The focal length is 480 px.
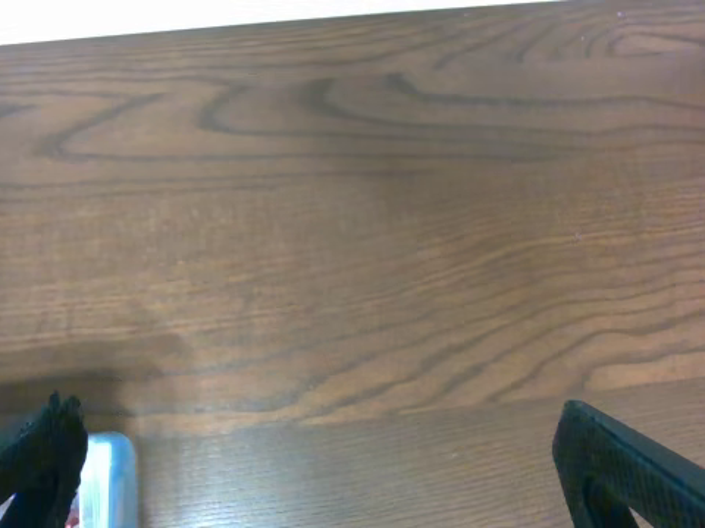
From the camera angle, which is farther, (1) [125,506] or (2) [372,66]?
(2) [372,66]

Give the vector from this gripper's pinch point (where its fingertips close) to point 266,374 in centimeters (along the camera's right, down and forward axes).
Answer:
(-5.9, 5.0, 26.4)

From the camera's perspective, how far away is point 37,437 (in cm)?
7.7

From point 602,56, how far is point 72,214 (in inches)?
19.17

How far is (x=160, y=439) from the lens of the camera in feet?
1.120

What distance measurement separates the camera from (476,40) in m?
0.442

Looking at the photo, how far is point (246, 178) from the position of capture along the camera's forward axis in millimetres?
392

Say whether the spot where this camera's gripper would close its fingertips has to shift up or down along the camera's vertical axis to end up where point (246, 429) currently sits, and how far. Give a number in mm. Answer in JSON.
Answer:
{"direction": "down", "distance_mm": 88}

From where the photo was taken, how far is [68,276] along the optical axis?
361mm

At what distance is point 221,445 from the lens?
34.4cm

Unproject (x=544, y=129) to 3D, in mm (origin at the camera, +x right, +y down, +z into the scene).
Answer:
(166, -118, 427)

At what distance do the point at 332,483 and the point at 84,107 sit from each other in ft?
1.210

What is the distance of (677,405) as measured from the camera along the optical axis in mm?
382

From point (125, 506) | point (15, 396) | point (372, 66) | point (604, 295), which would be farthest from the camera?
point (372, 66)

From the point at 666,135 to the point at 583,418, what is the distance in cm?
44.1

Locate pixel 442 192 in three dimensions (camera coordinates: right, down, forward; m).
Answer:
(0.075, -0.060, 0.405)

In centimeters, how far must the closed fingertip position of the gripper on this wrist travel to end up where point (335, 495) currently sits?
28.3

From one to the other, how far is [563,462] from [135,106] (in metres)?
0.417

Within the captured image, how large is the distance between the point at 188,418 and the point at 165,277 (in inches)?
4.32

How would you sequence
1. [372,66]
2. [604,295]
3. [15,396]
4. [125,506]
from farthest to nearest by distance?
1. [372,66]
2. [604,295]
3. [15,396]
4. [125,506]

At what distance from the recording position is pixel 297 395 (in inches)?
14.06

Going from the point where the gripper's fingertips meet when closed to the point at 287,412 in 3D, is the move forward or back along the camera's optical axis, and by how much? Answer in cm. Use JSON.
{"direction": "forward", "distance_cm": 25.9}

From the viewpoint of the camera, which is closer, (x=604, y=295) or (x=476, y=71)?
(x=604, y=295)

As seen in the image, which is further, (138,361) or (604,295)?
(604,295)

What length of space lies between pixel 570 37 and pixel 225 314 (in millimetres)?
399

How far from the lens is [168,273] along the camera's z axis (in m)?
0.369

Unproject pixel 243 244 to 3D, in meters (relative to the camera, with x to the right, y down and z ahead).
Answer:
(-0.089, -0.016, 0.380)
